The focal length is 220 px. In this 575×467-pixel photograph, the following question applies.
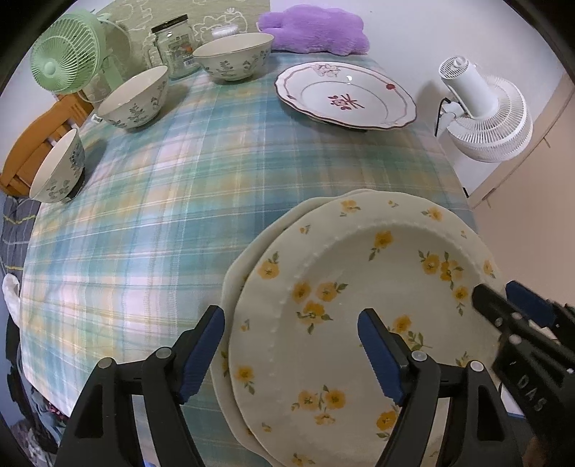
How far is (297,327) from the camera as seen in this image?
4.29 inches

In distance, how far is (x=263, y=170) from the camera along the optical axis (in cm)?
20.1

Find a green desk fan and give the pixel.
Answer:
[66, 54]

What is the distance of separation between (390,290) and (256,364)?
0.089m

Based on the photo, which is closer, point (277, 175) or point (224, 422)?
point (224, 422)

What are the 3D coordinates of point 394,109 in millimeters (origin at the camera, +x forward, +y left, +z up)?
(216, -134, 180)

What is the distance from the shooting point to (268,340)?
99 millimetres

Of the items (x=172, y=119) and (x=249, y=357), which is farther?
(x=172, y=119)

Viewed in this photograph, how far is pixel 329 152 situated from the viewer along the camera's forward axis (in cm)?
20.8

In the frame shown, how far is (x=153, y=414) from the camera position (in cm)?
4.1

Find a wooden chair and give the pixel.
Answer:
(39,136)

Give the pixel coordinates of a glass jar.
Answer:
(176, 45)

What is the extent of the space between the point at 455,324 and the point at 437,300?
0.024 metres

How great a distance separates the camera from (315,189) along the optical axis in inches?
7.55

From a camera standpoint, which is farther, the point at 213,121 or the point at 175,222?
the point at 213,121

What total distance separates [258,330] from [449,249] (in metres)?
0.124

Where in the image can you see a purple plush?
[316,30]

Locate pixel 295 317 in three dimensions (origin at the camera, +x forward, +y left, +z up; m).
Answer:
(0.108, -0.003, -0.034)

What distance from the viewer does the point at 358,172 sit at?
198 millimetres

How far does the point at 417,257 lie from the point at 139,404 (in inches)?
9.93

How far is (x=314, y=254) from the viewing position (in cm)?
10.8
